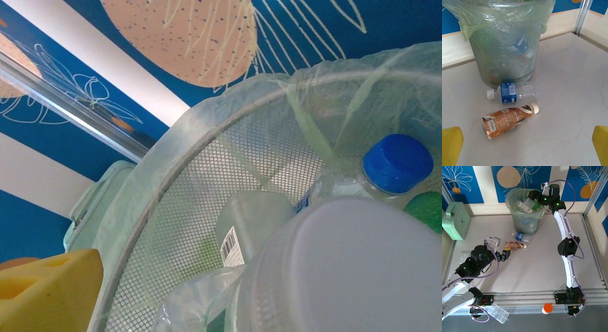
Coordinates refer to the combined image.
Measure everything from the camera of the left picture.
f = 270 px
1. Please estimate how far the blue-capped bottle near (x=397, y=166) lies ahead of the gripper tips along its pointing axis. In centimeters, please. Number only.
6.5
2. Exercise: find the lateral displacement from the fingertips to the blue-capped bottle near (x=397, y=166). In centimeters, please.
right: 9.6
